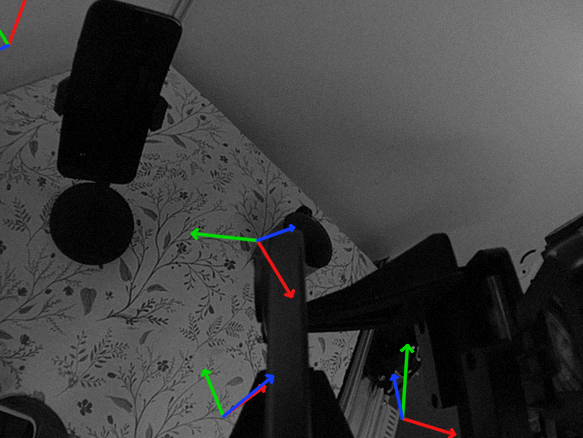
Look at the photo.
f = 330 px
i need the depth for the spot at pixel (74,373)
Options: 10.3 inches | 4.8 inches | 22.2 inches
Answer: 10.3 inches
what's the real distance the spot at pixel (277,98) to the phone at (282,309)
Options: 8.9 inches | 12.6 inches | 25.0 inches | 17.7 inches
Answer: 25.0 inches
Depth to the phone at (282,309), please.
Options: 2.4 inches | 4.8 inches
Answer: 2.4 inches
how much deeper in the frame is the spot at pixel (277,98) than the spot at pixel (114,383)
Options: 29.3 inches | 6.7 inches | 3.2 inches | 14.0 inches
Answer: 14.0 inches
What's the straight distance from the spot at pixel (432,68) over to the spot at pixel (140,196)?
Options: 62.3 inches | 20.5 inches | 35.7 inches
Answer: 20.5 inches
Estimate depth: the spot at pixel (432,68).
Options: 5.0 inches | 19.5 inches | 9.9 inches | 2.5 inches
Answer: 19.5 inches
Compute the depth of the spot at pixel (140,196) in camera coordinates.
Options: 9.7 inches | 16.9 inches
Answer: 16.9 inches
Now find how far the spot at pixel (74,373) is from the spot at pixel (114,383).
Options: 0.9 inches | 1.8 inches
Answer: 1.8 inches
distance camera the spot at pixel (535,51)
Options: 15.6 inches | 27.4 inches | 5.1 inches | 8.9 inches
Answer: 15.6 inches
